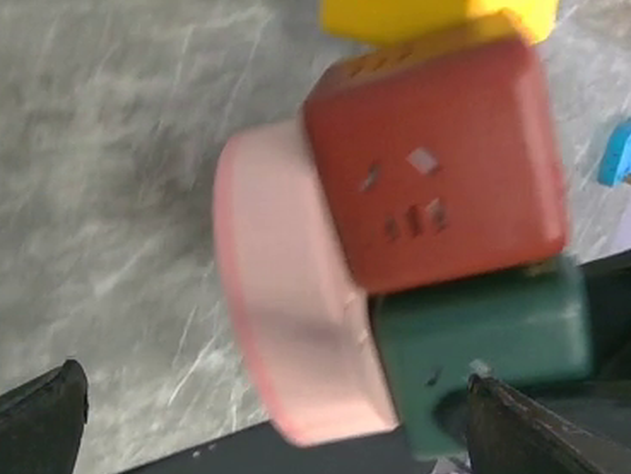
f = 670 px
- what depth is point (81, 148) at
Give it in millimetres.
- The depth is 220 millimetres.
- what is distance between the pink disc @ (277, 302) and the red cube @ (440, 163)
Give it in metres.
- Around 0.054 metres, point to point.
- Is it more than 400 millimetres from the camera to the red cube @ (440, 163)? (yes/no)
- No
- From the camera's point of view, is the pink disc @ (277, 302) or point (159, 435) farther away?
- I think point (159, 435).
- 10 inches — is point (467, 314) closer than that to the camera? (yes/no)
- Yes
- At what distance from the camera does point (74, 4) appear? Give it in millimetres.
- Roughly 203 millimetres.
